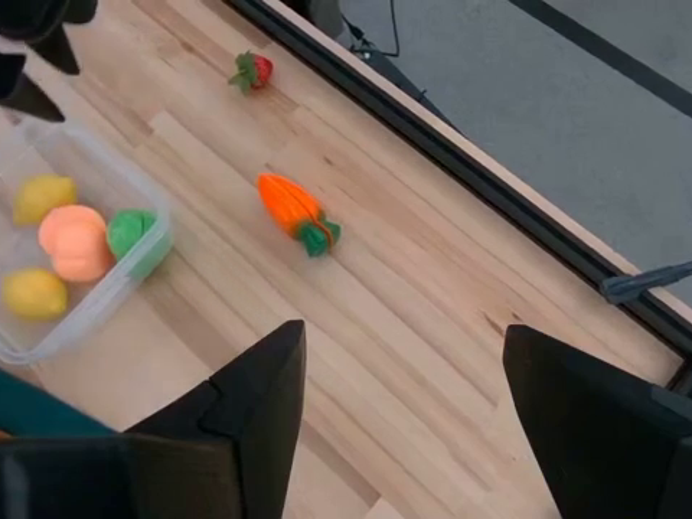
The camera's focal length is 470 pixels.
the table at x=402, y=374 to the small red strawberry at x=253, y=69 straight line - 32 centimetres.
farther object (the small red strawberry at x=253, y=69 | the table at x=402, y=374) - The small red strawberry.
range to the black rail at x=475, y=172 - 43 centimetres.
closest between point x=183, y=205 and point x=358, y=411 - Point x=358, y=411.
camera depth of point x=643, y=464 - 6 centimetres.
camera range to point x=534, y=397 - 9 centimetres.
point x=81, y=306 vs point x=95, y=372 nearer - Point x=81, y=306.
